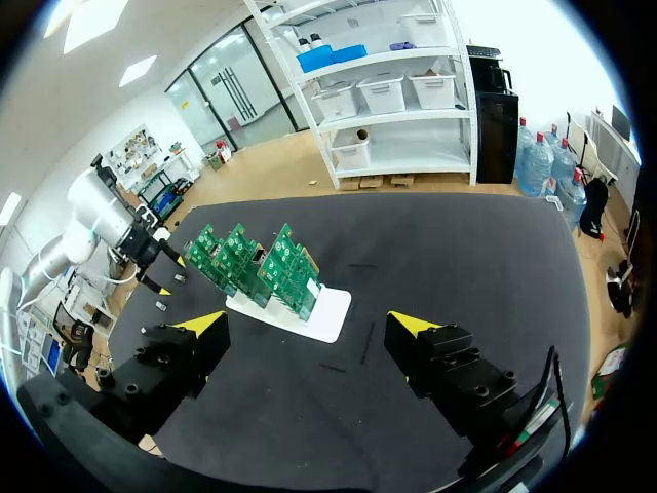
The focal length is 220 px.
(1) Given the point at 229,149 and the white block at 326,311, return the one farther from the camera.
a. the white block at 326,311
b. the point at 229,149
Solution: b
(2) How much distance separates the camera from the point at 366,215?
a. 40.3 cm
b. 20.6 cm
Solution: a
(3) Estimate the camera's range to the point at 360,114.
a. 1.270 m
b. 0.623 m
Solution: a
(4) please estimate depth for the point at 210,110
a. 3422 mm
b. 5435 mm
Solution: a
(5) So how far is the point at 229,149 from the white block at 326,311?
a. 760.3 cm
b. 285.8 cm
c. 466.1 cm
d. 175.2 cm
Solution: c
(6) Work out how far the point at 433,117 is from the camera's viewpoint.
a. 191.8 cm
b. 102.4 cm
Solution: b
